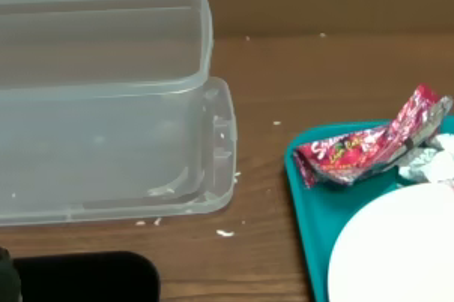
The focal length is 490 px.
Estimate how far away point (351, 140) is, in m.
0.377
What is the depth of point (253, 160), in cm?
39.9
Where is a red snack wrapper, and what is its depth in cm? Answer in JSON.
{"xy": [338, 160], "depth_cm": 36.5}
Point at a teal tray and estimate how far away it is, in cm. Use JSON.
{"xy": [326, 203], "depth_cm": 34.9}
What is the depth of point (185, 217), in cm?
34.3
